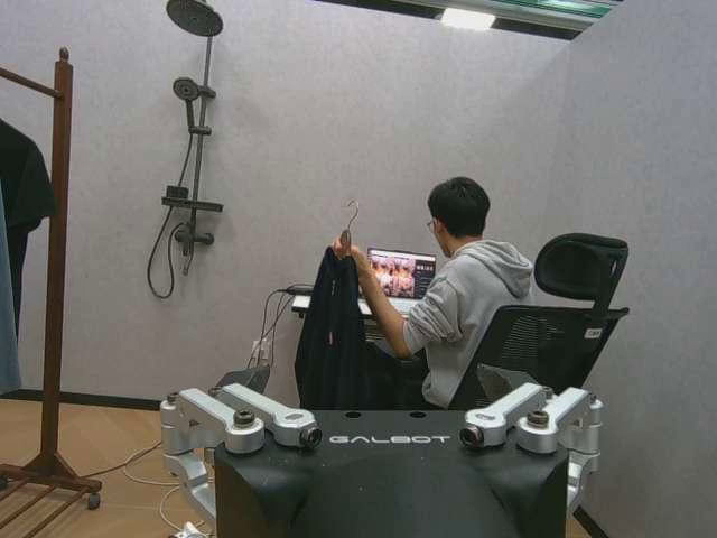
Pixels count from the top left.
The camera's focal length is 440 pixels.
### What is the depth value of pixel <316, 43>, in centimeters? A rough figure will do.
The depth is 217 cm.

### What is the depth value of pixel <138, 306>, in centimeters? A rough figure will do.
The depth is 225 cm.

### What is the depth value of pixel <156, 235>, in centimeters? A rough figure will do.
The depth is 222 cm.

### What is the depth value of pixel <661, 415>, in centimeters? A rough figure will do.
The depth is 143 cm.

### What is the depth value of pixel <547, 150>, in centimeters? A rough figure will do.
The depth is 230 cm.

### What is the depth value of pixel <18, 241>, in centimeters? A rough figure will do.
The depth is 110 cm.

